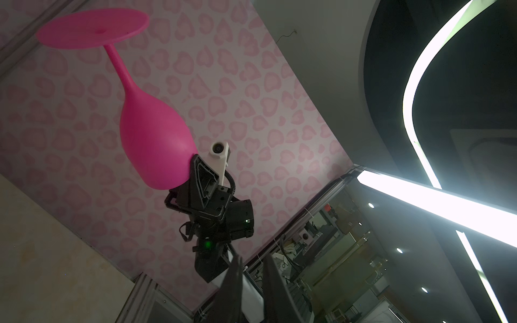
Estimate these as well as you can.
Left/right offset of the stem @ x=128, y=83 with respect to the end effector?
Left: 5.0in.

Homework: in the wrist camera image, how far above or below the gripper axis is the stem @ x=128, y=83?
Up: 2.8in.

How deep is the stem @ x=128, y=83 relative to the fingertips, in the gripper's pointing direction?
5.7in.

